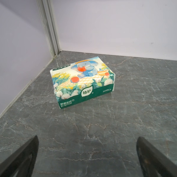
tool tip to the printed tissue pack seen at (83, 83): 5in
